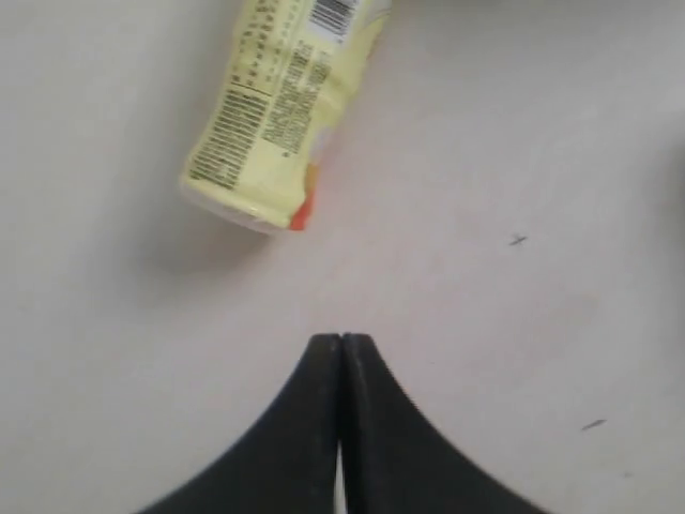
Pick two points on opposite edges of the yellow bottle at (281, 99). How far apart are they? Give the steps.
Real span ≈ 5.6 cm
Edges: (224, 77), (338, 121)
Span in the image = sqrt((338 - 224)^2 + (121 - 77)^2) = 122 px
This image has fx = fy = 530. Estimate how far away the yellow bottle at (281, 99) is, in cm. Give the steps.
Depth = focal length * real span / span in the image = 530 * 5.6 / 122 = 24.3 cm
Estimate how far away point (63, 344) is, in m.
0.303
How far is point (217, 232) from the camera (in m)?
0.297
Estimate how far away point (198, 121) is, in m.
0.296
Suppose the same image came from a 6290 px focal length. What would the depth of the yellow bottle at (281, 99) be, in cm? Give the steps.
Depth = focal length * real span / span in the image = 6290 * 5.6 / 122 = 288.7 cm
